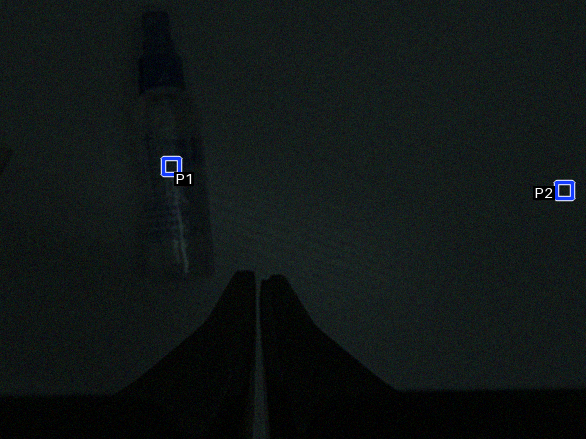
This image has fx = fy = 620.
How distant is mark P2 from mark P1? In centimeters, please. Approx. 22.3 cm
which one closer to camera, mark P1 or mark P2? Mark P1
